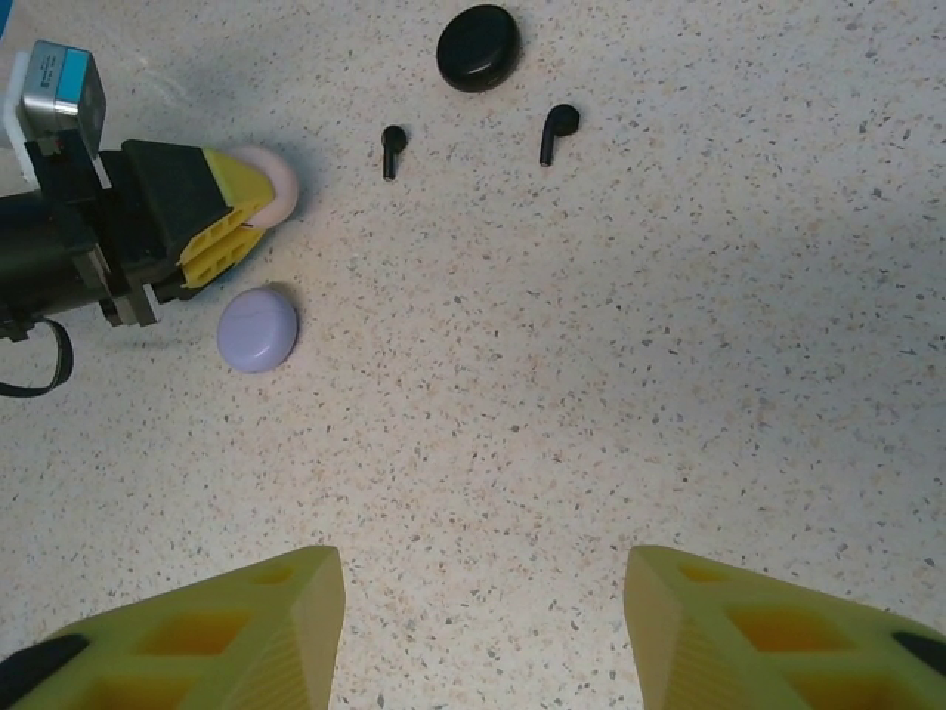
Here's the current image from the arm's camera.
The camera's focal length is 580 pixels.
Q1. Determine whether the small black earbud seen at (563, 119) is within 62 centimetres of the end-effector fingertips.
A: Yes B: No
A1. A

